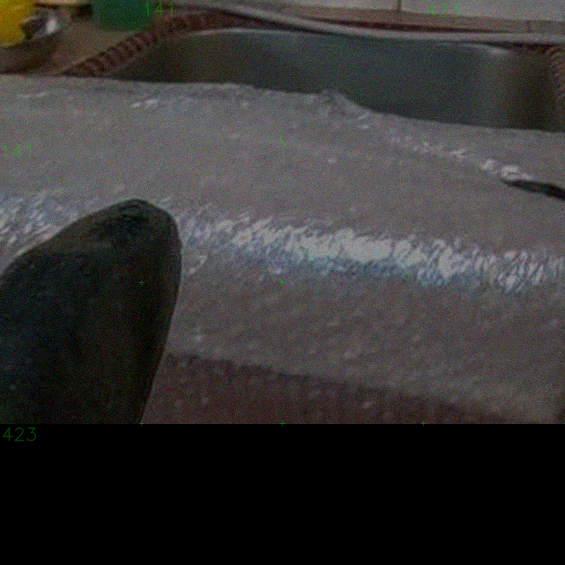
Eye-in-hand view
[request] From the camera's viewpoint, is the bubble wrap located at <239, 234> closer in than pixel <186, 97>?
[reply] Yep
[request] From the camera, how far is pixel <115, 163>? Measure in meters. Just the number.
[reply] 0.402
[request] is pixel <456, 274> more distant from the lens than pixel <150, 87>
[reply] Nope
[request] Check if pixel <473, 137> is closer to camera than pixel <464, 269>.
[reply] Nope
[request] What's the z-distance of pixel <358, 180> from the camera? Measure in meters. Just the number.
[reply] 0.382
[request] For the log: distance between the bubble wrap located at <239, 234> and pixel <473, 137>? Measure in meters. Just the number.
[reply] 0.163
